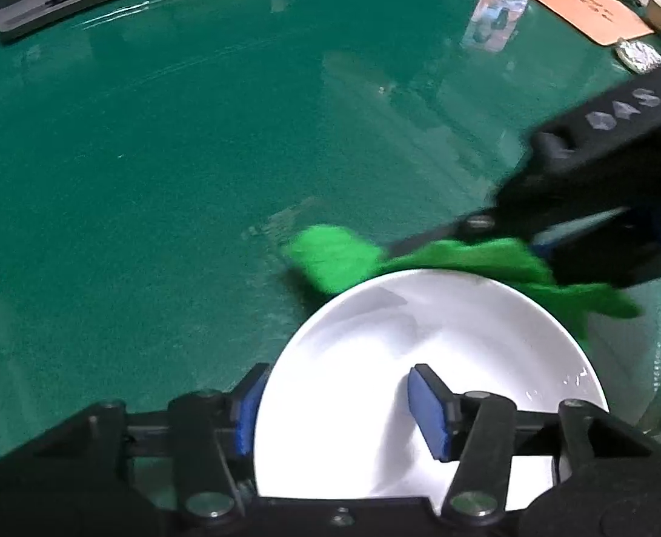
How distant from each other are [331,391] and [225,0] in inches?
12.36

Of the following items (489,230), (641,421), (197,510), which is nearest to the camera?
(197,510)

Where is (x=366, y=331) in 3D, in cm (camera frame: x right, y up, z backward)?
(1.2, -2.1, -14.7)

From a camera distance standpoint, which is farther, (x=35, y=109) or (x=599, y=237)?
(x=35, y=109)

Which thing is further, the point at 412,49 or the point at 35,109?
the point at 412,49

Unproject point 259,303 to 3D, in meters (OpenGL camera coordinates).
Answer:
(-0.029, -0.015, -0.183)

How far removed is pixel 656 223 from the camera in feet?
0.434

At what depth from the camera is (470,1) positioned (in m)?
0.368

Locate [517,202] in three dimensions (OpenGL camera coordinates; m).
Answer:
(0.059, 0.021, -0.134)

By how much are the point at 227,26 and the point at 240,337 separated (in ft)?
0.763

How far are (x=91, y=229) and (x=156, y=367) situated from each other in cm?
7.6

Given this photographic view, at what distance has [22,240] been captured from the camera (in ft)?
0.593

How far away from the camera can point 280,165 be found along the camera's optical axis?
22.2cm

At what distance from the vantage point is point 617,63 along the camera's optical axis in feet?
1.202

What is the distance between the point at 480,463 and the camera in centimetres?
7.1

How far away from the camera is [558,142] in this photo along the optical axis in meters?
0.113

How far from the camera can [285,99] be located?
249mm

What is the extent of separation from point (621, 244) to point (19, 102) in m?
0.338

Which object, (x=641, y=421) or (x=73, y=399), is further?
(x=641, y=421)

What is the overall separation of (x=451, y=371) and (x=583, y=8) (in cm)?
52.9

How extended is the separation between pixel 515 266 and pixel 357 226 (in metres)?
0.085

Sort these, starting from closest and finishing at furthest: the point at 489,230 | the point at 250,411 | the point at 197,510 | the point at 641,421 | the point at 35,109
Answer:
the point at 197,510
the point at 250,411
the point at 489,230
the point at 641,421
the point at 35,109

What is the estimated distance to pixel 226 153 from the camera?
22.2 cm
